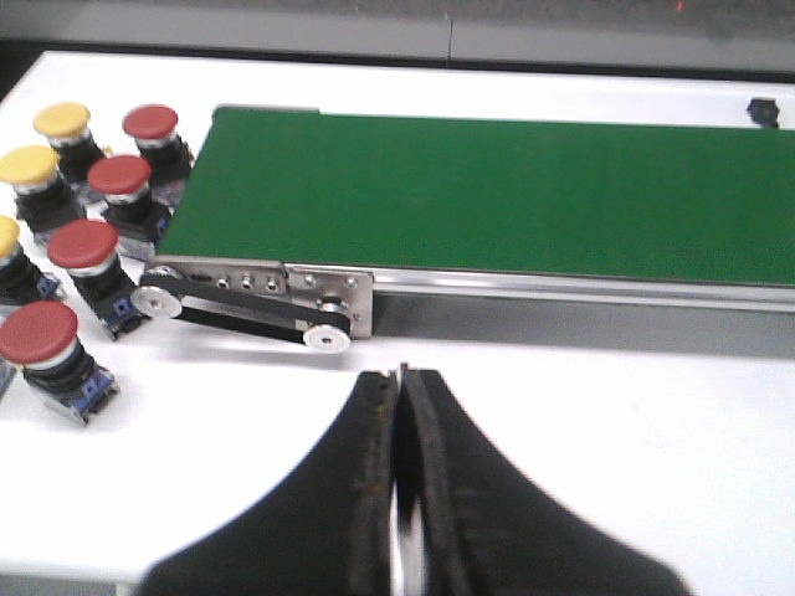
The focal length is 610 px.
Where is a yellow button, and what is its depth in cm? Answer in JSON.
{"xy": [65, 118], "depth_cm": 43.3}
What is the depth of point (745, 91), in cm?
59.7
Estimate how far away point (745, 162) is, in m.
0.42
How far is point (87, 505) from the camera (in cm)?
33.2
